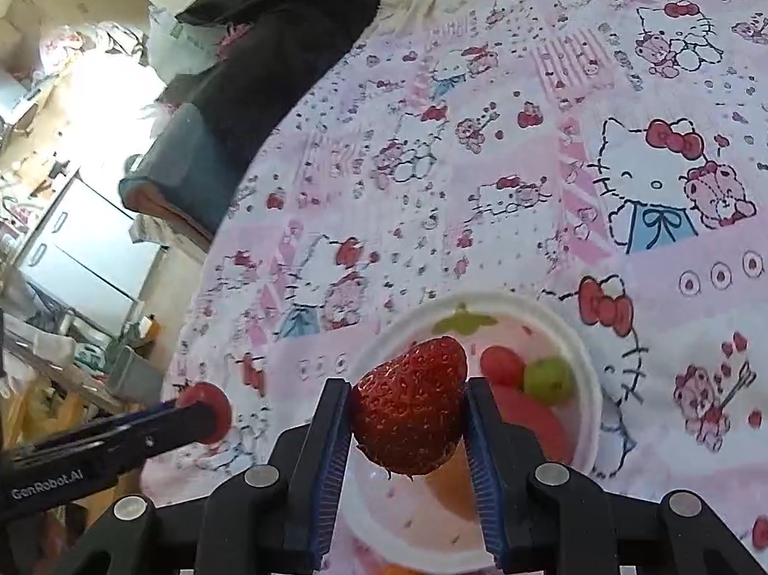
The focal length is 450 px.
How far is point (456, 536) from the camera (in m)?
0.249
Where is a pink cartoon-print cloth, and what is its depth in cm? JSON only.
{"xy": [733, 144], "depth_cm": 25.8}
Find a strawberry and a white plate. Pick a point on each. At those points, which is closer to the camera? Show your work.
Strawberry: at (406, 406), depth ~ 10.8 cm
White plate: at (394, 514), depth ~ 28.1 cm
Comparison: 10.8 < 28.1
Answer: strawberry
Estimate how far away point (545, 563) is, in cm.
6.2
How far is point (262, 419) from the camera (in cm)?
39.9
